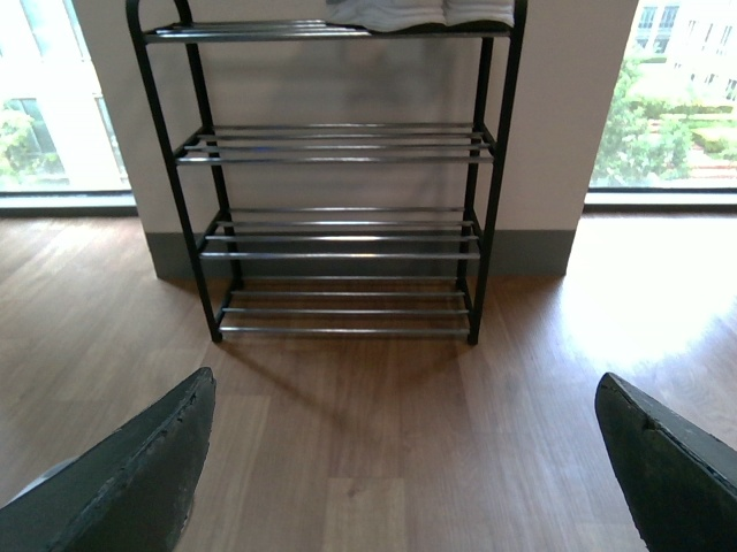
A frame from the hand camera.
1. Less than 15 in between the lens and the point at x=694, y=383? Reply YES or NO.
NO
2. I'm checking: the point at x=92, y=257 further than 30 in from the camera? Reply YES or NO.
YES
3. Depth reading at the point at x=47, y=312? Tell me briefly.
It's about 39.3 in away.
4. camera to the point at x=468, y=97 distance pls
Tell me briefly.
33.3 in, roughly.
